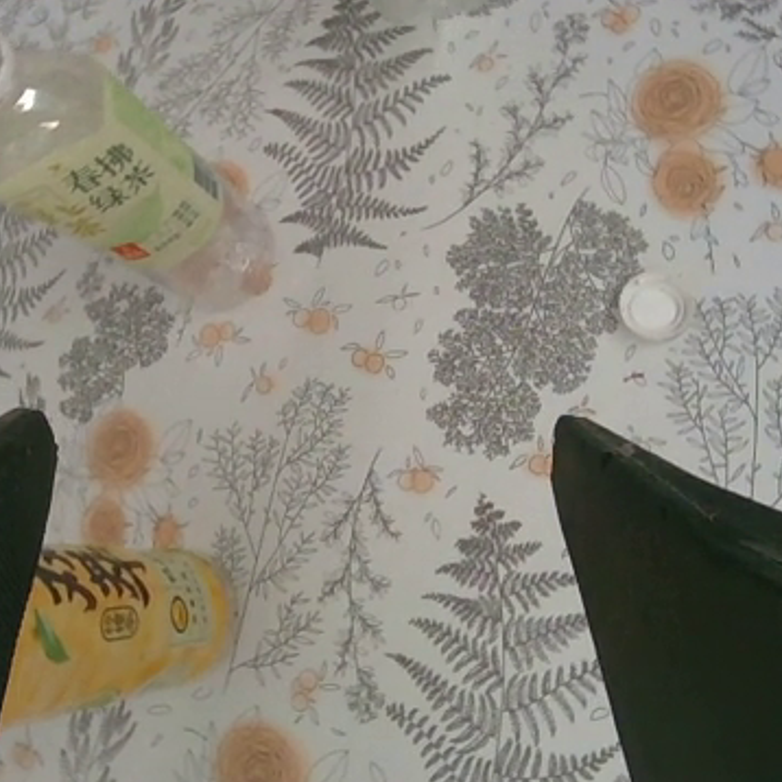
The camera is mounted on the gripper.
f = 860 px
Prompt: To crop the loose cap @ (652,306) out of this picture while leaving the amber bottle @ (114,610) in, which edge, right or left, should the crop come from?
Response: right

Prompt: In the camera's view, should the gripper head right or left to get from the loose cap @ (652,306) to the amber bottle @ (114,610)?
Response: left

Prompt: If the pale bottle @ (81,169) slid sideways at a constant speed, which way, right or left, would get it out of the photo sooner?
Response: left

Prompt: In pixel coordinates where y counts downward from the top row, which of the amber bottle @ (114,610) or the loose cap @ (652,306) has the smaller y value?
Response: the loose cap

